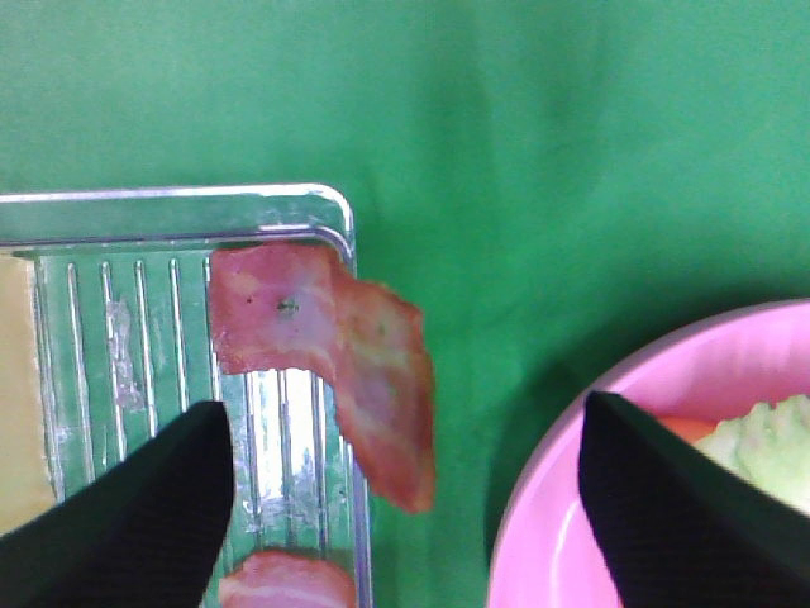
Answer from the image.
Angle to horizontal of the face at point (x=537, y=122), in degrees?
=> 0
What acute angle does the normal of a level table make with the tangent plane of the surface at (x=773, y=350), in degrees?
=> 68
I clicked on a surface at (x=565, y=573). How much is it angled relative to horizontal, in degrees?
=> 4
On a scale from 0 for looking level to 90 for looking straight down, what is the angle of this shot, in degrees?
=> 81
